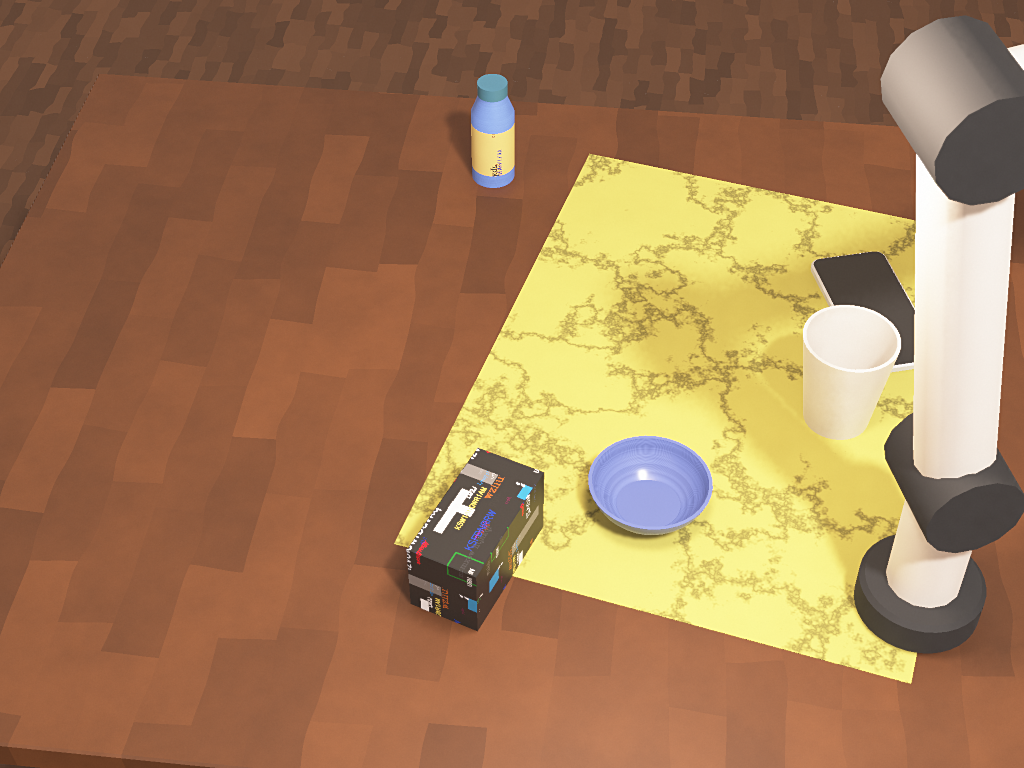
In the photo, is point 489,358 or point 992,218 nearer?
point 992,218

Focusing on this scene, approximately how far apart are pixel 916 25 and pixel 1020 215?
155.3cm

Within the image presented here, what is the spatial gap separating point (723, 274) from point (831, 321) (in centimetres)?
18.9

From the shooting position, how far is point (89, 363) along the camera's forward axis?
4.825 feet

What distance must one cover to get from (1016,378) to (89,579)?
0.831 m

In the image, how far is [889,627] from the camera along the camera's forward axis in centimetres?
123.4

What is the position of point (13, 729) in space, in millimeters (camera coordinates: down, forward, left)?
(258, 1198, 372)

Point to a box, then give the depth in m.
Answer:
(476,538), 1.235 m

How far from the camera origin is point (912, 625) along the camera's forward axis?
1.223 m

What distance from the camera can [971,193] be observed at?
0.912 m

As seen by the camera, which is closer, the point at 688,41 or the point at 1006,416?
the point at 1006,416

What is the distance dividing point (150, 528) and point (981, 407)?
675 millimetres

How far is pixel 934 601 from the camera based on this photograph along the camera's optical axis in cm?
122.7

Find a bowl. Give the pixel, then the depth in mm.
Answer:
(650,484), 1361 mm

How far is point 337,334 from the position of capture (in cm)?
149.7

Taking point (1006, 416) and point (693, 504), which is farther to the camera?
point (1006, 416)

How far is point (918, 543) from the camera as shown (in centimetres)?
118.9

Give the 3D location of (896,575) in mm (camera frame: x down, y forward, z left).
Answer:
(147, 1232, -295)

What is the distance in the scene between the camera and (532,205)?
1.630 meters
